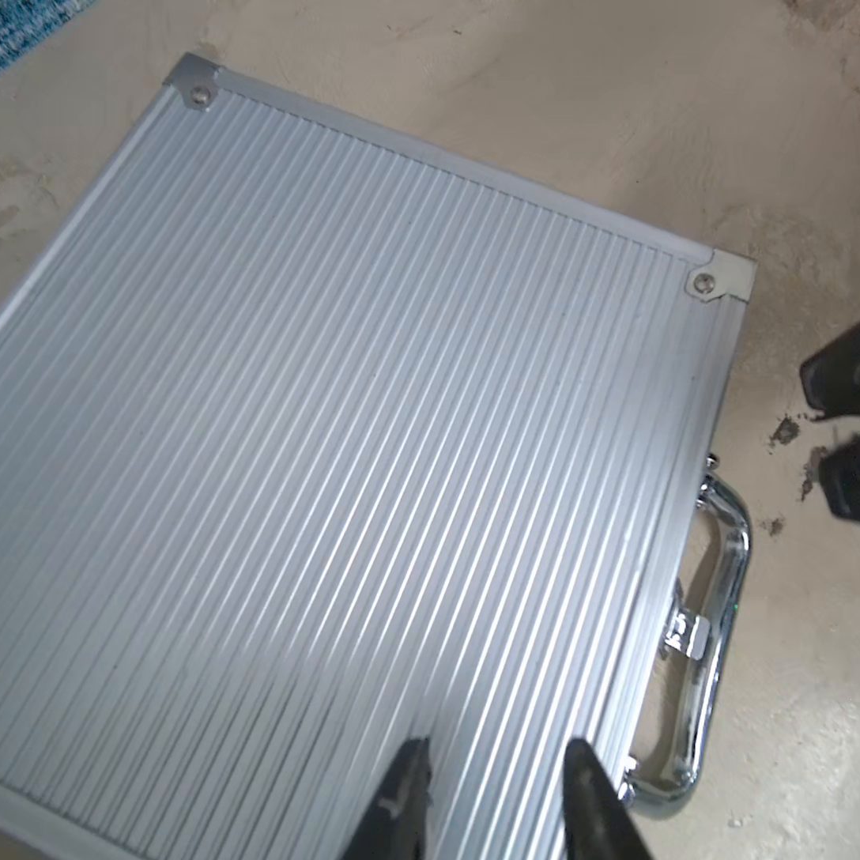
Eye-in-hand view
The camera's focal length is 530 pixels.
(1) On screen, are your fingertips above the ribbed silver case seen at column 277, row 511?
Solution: no
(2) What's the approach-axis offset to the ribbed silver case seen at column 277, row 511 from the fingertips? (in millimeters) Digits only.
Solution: 53
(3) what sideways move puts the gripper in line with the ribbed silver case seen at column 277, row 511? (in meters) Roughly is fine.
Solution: left by 0.06
